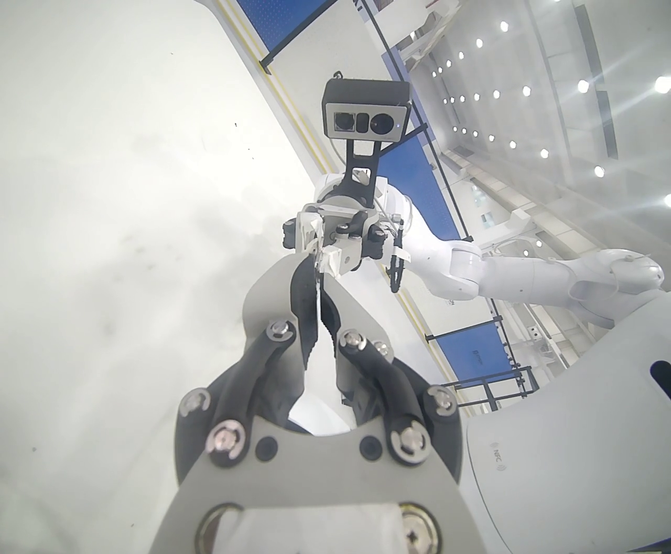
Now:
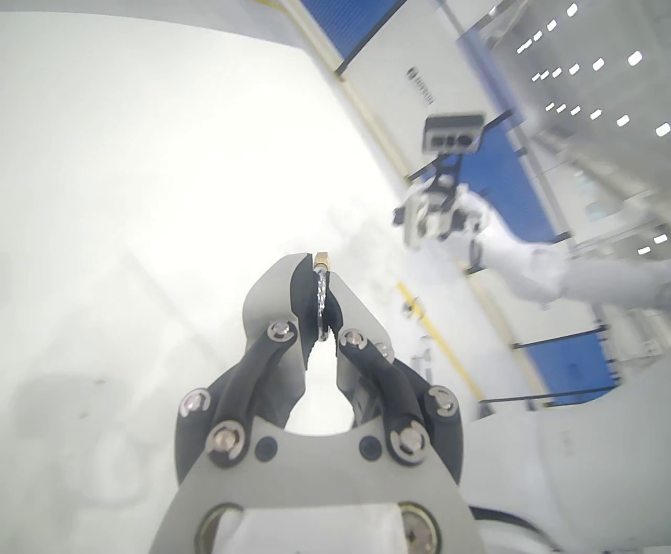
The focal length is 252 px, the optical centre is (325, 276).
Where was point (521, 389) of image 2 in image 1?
[438, 377]
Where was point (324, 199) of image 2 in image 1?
[222, 179]
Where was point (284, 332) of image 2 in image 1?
moved
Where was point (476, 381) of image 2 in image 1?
hidden
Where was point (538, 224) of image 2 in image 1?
[447, 229]
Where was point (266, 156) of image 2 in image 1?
[127, 106]
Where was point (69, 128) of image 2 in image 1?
out of view
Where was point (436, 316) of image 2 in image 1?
hidden
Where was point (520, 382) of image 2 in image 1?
[436, 371]
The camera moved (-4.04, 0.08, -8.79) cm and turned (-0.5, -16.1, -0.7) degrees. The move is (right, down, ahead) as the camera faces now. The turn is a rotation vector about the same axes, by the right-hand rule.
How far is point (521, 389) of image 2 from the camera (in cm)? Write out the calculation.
Match in image 1: (438, 377)
Lens distortion: too large to triangulate
Depth by eye ≈ 310.2 cm
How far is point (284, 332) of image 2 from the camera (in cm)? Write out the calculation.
Match in image 1: it moved, so can't triangulate
Depth by eye ≈ 8.6 cm
